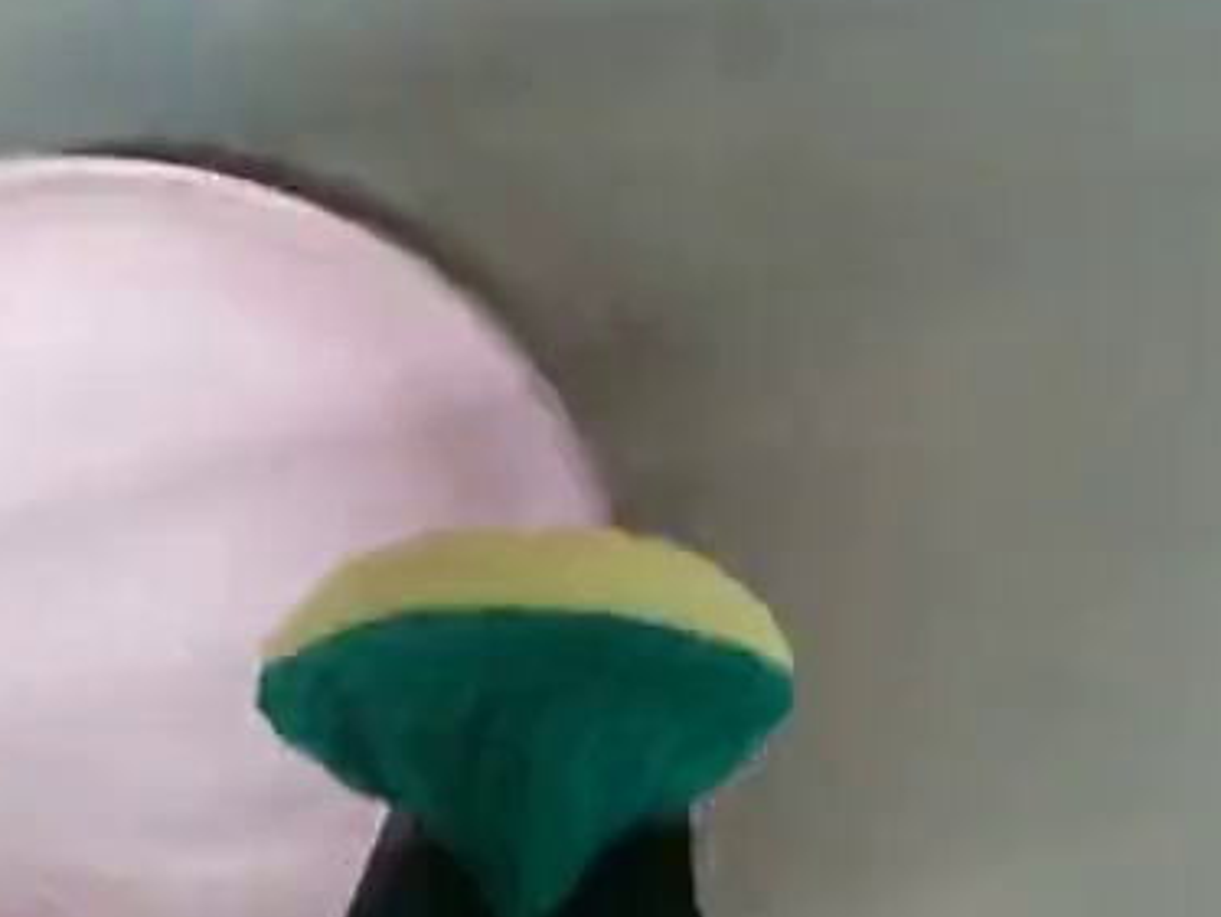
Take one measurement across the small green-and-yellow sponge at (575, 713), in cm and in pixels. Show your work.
Real size ≈ 4.6 cm
Opposite edges: (380, 552), (689, 808)
Size in pixels = √((689 − 380)² + (808 − 552)²) = 401 px
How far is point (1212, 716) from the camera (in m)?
0.34
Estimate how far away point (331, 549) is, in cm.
28.5
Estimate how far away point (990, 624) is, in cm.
32.1
